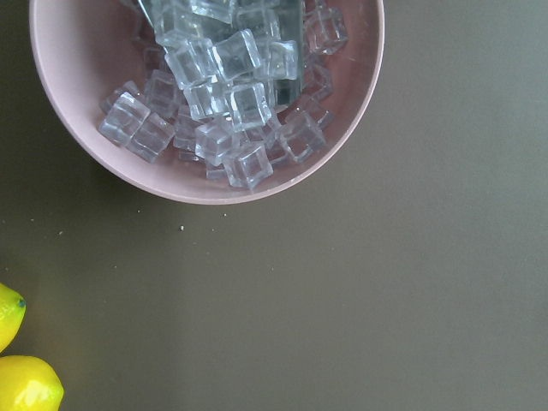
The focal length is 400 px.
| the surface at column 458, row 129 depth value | 34.1 centimeters |
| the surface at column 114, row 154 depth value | 24.6 centimeters |
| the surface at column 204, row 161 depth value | 29.5 centimeters |
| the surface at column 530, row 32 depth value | 33.7 centimeters |
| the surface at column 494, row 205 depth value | 35.0 centimeters |
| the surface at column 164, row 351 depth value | 34.5 centimeters |
